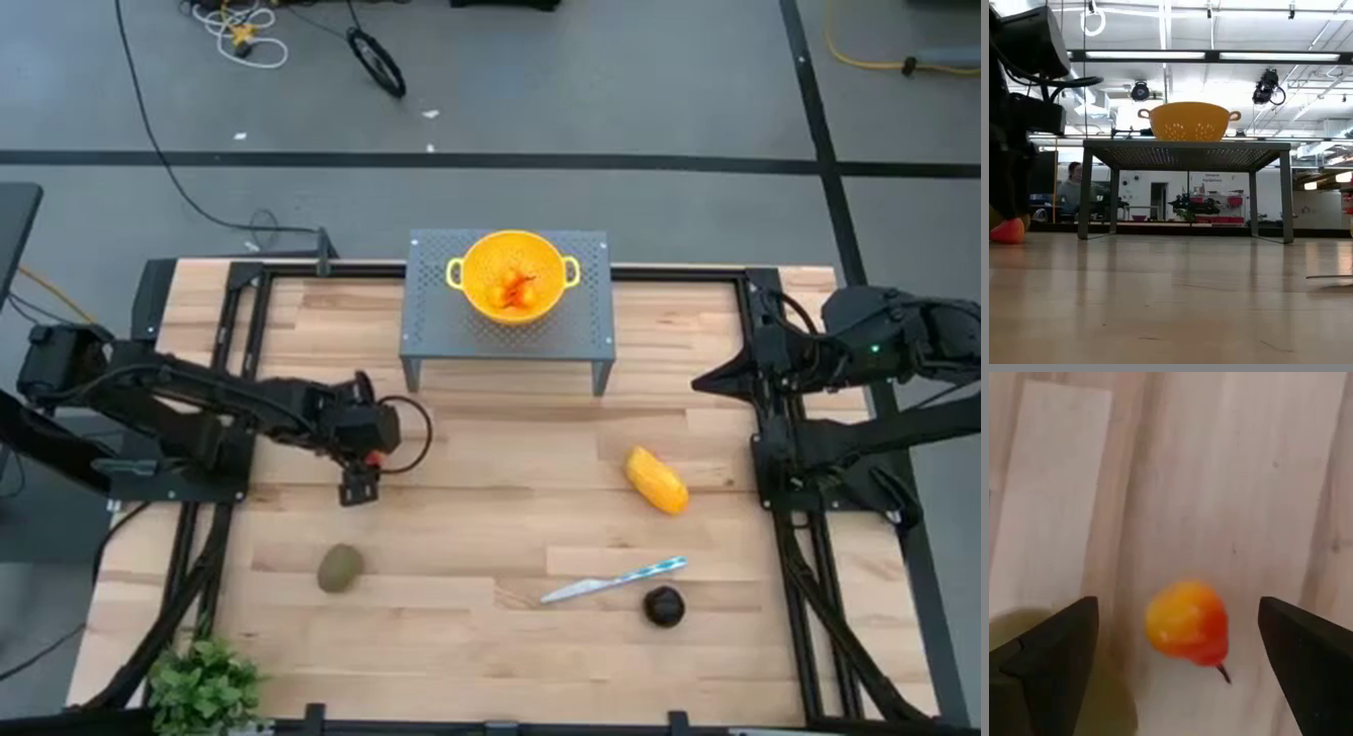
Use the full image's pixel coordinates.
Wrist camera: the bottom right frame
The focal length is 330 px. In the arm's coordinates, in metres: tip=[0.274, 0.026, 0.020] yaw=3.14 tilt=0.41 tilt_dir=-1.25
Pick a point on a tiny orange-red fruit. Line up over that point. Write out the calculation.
Tiny orange-red fruit: pixel (1187, 623)
Where the gripper would land: (1182, 613)
Offset right in the image ≈ 0.002 m
Offset up in the image ≈ -0.003 m
Image right, in the arm's axes = (cos(yaw), sin(yaw)) = (cos(3.14), sin(3.14)) = (-1.000, 0.002)
Image up, in the arm's axes = (-sin(yaw), cos(yaw)) = (-0.002, -1.000)
Move = offset right · image right + offset up · image up = 0.002 · (-1.000, 0.002) + (-0.003) · (-0.002, -1.000) = (-0.002, 0.003) m
New position = tip + move = (0.274, 0.026) + (-0.002, 0.003) = (0.272, 0.029) m
Distance to move = √((-0.002)² + 0.003²) = 0.004 m
Already lined up (within 0.02 m)? 0.004 < 0.02, so yes
